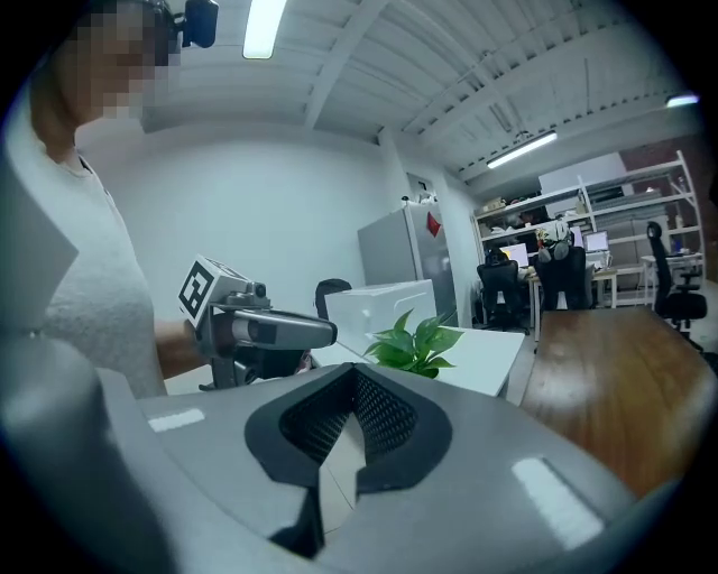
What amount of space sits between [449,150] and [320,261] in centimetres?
284.0

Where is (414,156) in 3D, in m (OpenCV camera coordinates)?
(0.733, -1.613, 1.795)

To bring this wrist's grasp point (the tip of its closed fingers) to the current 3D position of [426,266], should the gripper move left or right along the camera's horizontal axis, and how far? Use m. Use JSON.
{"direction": "right", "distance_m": 0.466}

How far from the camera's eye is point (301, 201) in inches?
50.96

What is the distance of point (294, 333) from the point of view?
0.533 feet

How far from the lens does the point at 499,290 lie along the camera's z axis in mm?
1738

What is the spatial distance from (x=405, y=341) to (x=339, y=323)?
0.499 metres

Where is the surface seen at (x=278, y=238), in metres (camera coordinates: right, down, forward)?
(-0.583, -0.343, 1.190)

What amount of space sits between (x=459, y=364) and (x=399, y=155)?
2.126 metres

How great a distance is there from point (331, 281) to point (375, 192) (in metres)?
1.164

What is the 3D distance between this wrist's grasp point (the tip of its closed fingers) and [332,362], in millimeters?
596

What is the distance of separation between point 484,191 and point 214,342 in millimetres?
4294

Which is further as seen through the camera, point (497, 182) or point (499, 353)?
point (497, 182)

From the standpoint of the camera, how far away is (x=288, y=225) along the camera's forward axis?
123.5cm

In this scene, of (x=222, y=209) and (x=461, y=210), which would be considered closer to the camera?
(x=222, y=209)

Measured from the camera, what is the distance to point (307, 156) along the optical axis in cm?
135.2

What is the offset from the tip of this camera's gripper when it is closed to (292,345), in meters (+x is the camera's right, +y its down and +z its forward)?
(-0.059, 0.010, 0.056)

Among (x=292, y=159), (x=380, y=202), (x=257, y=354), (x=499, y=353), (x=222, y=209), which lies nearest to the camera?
(x=257, y=354)

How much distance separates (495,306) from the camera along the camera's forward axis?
70.38 inches

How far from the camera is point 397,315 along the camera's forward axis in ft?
1.795

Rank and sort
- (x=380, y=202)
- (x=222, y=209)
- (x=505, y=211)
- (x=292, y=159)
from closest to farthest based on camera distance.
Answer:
(x=222, y=209) < (x=292, y=159) < (x=380, y=202) < (x=505, y=211)

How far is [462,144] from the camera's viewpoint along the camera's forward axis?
1.983 metres

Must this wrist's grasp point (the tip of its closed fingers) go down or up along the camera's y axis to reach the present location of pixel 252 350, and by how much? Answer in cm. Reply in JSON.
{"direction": "down", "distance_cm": 2.6}

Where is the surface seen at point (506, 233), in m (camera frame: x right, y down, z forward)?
(2.563, -0.857, 2.292)

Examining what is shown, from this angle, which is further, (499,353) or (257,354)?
(499,353)

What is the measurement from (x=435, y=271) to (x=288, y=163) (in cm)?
152.3

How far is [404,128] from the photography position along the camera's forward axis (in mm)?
1726
